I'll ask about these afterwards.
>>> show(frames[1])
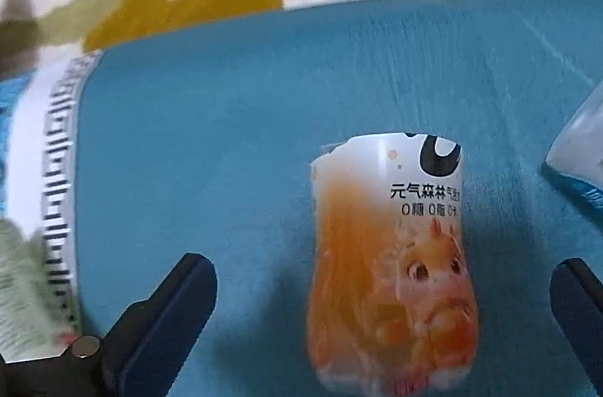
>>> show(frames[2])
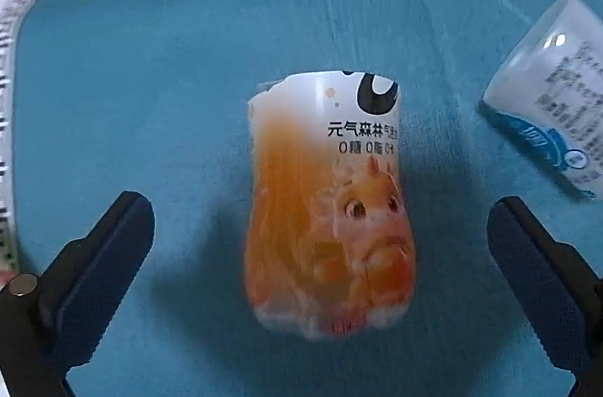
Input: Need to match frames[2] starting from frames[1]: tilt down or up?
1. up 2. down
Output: 2
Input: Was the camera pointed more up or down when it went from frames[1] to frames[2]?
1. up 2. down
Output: 2
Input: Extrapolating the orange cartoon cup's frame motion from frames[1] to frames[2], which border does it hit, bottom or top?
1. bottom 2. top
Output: 2
